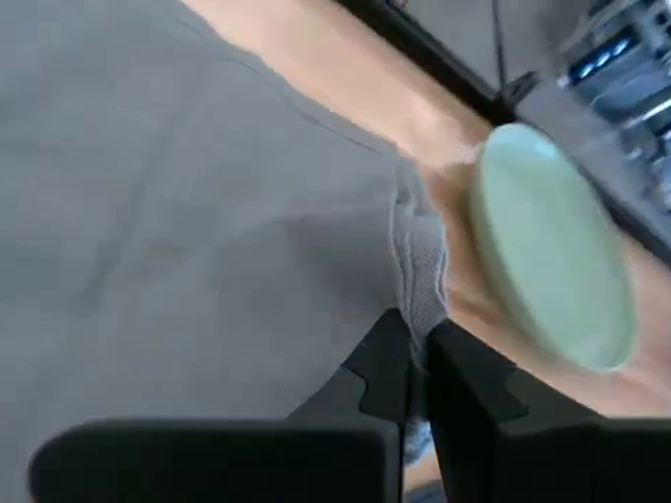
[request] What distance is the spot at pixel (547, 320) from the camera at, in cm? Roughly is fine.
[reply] 32 cm
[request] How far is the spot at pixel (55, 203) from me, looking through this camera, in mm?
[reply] 168 mm
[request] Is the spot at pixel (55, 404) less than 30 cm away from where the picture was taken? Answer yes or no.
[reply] yes
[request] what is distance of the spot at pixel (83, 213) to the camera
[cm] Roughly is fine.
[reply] 17 cm
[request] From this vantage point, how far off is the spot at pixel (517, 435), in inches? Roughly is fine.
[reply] 2 in
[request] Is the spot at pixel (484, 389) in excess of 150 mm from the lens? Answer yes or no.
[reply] no
